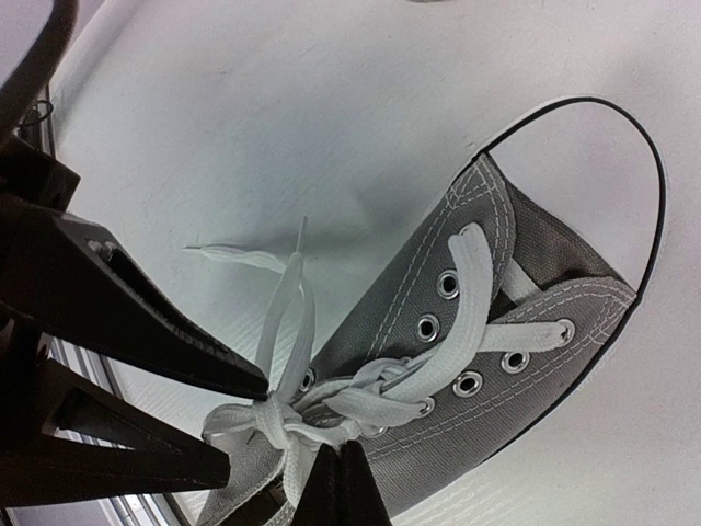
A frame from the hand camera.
<question>Do you think point <404, 139> or point <276, 54> is closer to the camera?</question>
<answer>point <404, 139></answer>
<question>What depth would a depth sensor at the camera report for point <612, 63>, in millimeters? Digits only.</question>
<answer>131</answer>
<question>Does point <514, 471> appear closer to the camera than point <96, 506> in this picture? (Y/N)</question>
<answer>Y.</answer>
<question>How far away from the viewer does point <441, 308> sit, in millimeters? Digits only.</question>
<answer>118</answer>
<question>What is the Euclidean distance between point <404, 139> and point <96, 506>, in millimeters? Digits only.</question>
<answer>380</answer>
